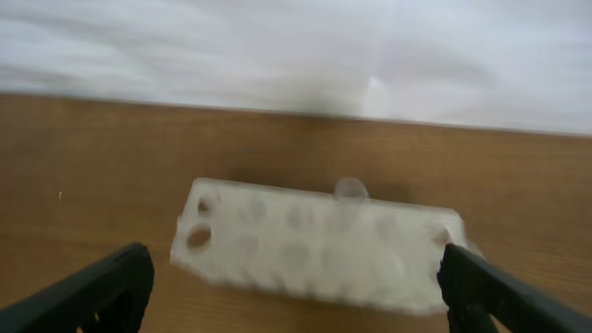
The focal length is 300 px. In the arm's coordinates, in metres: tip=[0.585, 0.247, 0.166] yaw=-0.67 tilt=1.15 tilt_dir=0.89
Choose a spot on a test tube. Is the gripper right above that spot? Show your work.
Test tube: pixel (351, 191)
Where the gripper would land: (305, 314)
Offset right in the picture ≈ 0.044 m
Offset up in the picture ≈ 0.114 m
Picture right, in the arm's axes = (cos(yaw), sin(yaw)) = (cos(-0.67), sin(-0.67)) = (0.784, -0.621)
Picture up, in the arm's axes = (-sin(yaw), cos(yaw)) = (0.621, 0.784)
Move = offset right × picture right + offset up × picture up = 0.044 × (0.784, -0.621) + 0.114 × (0.621, 0.784) = (0.105, 0.062) m
New position = tip + move = (0.585, 0.247) + (0.105, 0.062) = (0.690, 0.309) m
Length of the move = √(0.105² + 0.062²) = 0.122 m
Lined up (within 0.02 m)? 0.122 ≥ 0.02, so no
